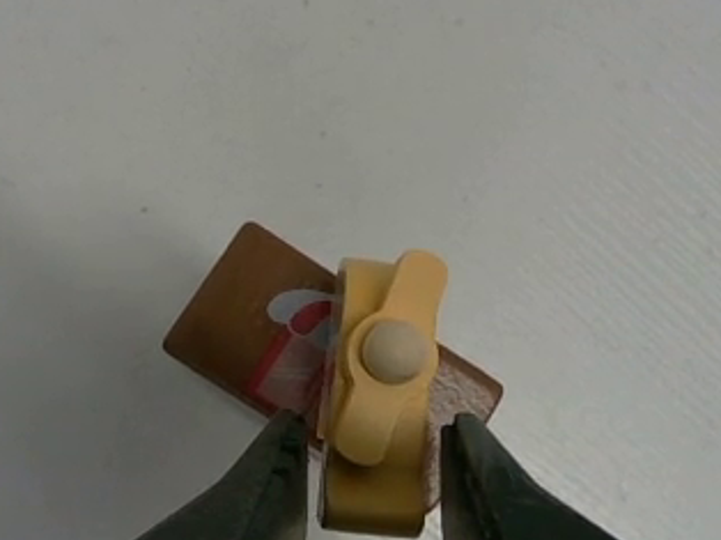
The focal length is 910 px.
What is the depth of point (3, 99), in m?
0.27
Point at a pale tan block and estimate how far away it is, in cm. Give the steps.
Location: (384, 366)
Endpoints: (367, 531), (390, 263)
Span in the image = √((390 − 367)² + (531 − 263)²) = 269 px
Real span ≈ 4.2 cm
Depth = focal length × real span / span in the image = 910 × 4.2 / 269 = 14.2 cm
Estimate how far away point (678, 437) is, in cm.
28.1
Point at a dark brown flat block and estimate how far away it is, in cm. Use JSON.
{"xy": [239, 320], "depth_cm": 16.7}
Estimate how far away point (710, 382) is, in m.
0.28
